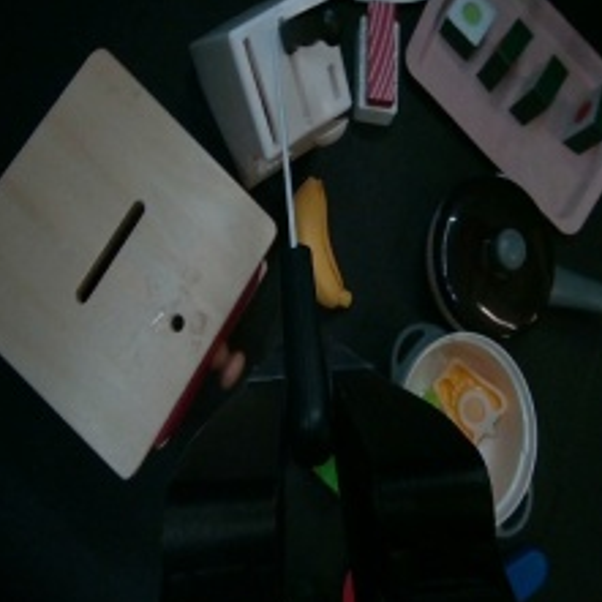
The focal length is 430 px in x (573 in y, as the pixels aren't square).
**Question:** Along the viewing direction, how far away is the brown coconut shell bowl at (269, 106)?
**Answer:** brown coconut shell bowl not found

**Question:** Find any holder. Give the pixel, then the depth in centimetres.
**Answer:** (83, 284), 25.6 cm

**Question:** Point to a banana, then give the depth in centimetres.
**Answer:** (322, 243), 36.3 cm

**Question:** Which sits further from the lens, the spot at (189, 235) or the spot at (358, 222)?
**Answer:** the spot at (358, 222)

**Question:** What's the camera's distance to the spot at (565, 69)?
**Answer:** ~41.0 cm

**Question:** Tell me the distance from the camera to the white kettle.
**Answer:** white kettle not found

